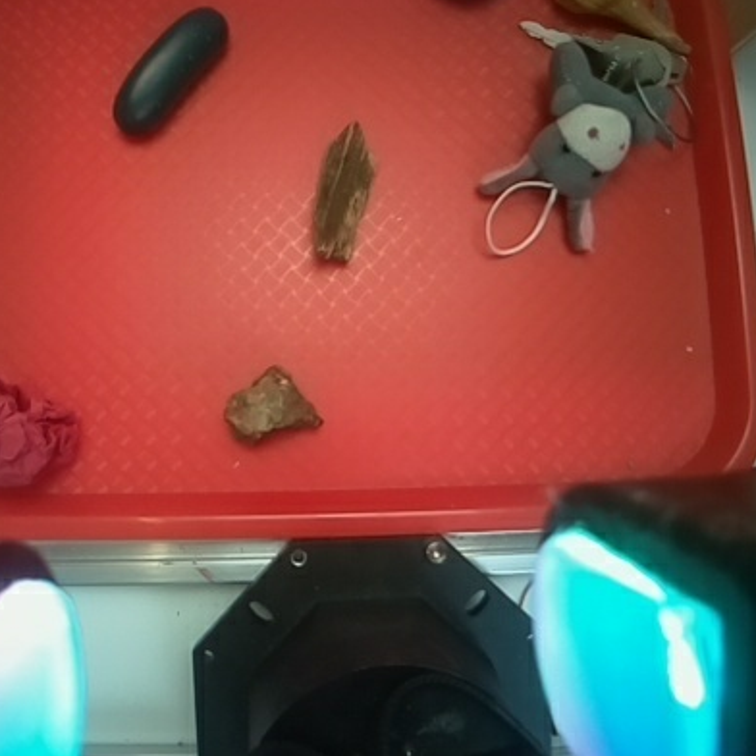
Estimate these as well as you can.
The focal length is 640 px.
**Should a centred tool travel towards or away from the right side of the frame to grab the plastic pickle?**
away from

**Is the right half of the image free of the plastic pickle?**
yes

